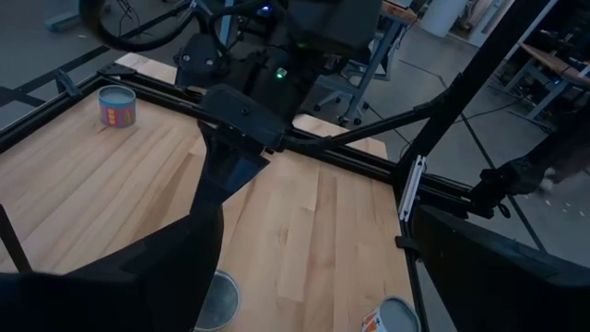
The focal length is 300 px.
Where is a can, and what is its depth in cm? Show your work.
Position in the image: (394, 317)
Endpoints: (369, 314), (416, 314)
Size in the image = 416 - 369 = 47 px
Real size ≈ 7.0 cm
Distance from the camera = focal length * real size / size in the image = 300 * 7.0 / 47 = 44.7 cm
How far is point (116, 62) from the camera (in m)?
0.735
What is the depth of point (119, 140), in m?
0.569
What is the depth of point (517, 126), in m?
4.159
